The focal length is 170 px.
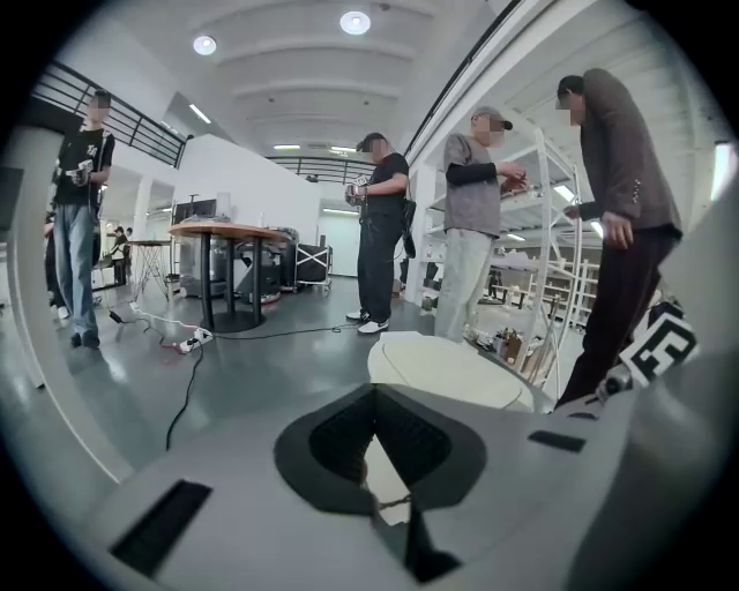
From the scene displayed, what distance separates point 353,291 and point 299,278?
1.173 meters

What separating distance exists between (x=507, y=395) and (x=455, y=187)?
1.114 metres

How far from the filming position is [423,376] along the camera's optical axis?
239mm

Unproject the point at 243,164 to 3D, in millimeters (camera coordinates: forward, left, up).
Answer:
(2620, 2678, 2795)

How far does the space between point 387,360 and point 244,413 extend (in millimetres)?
633

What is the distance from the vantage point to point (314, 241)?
329.5cm

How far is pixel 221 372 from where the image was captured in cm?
66.5

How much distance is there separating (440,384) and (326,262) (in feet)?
8.537

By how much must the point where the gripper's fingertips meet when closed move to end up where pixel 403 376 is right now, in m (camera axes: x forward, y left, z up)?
(0.126, -0.039, -0.061)

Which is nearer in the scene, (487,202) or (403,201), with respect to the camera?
(487,202)

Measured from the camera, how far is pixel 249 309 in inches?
63.53

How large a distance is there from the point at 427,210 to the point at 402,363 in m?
2.815

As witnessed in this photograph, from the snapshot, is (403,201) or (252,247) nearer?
(403,201)

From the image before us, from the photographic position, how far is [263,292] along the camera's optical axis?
1898 mm

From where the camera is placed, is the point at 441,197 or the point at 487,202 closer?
the point at 487,202

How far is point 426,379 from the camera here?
0.762ft

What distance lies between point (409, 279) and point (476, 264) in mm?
2017

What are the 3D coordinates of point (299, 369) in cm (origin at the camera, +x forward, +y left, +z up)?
(84.2, 37.5, -38.4)

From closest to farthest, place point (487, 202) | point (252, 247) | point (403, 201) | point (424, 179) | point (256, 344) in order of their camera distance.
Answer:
1. point (487, 202)
2. point (256, 344)
3. point (403, 201)
4. point (252, 247)
5. point (424, 179)

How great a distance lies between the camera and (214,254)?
5.559ft

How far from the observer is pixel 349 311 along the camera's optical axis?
2.048 meters

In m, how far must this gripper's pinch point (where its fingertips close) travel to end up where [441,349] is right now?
0.271

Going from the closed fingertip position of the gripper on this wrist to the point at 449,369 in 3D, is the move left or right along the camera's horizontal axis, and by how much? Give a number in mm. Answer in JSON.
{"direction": "right", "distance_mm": 121}

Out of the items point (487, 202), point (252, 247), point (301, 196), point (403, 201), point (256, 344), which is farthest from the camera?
point (301, 196)

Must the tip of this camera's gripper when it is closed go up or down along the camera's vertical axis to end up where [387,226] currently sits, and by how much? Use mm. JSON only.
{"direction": "up", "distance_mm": 598}

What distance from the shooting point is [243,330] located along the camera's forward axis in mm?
1144

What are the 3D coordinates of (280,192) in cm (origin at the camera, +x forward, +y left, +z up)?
(295.7, 182.6, 212.2)
